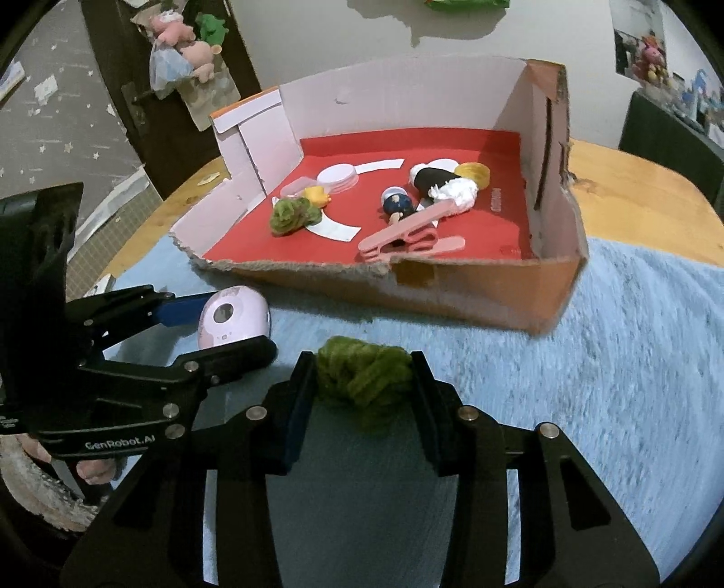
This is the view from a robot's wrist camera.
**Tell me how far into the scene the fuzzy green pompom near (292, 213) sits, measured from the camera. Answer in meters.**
about 0.201 meters

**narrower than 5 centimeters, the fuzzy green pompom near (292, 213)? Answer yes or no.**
yes

